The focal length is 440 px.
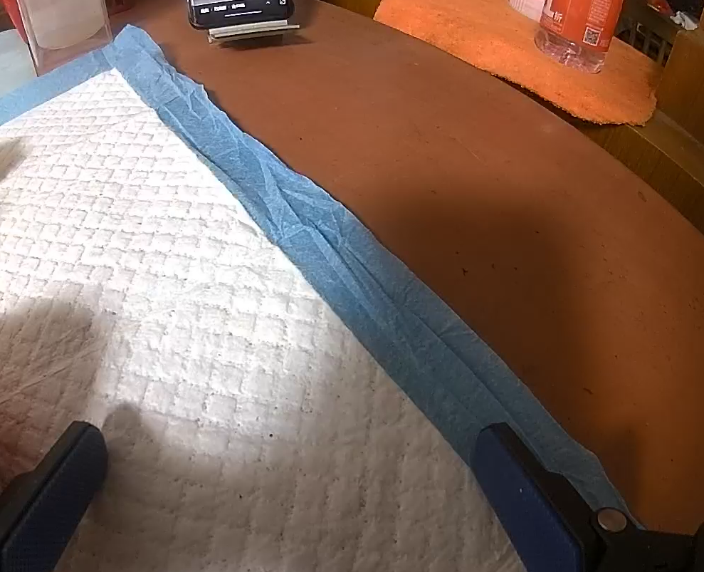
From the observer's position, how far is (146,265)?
0.124 meters

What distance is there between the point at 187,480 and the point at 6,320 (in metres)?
0.081

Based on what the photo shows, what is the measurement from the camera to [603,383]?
0.364ft

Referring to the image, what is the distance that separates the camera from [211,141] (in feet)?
0.533

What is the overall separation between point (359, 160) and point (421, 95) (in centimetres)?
6.8

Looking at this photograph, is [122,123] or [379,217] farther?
[122,123]

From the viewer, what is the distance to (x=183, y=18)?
0.273m

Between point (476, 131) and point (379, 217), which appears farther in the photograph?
point (476, 131)

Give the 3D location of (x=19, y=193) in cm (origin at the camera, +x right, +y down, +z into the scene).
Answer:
(-13.8, -4.1, 14.3)

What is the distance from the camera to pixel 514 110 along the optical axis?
0.199 metres

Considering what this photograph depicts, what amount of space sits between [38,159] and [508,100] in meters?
0.234

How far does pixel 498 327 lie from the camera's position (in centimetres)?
11.9

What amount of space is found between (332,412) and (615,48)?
442 mm

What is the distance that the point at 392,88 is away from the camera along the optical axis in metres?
0.201

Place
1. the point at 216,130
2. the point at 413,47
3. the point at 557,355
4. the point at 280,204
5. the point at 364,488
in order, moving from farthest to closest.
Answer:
the point at 413,47, the point at 216,130, the point at 280,204, the point at 557,355, the point at 364,488

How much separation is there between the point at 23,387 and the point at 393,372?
0.103 meters

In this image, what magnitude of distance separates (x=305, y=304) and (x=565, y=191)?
0.388 ft

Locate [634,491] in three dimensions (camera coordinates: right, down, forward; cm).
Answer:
(7.9, 5.4, 9.2)

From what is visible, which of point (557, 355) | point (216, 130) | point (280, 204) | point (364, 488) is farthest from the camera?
point (216, 130)

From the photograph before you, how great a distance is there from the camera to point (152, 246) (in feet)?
0.424

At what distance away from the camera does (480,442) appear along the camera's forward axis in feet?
0.310

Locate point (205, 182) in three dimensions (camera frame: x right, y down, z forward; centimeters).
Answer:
(-5.2, -3.8, 14.8)

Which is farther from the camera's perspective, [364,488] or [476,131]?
[476,131]
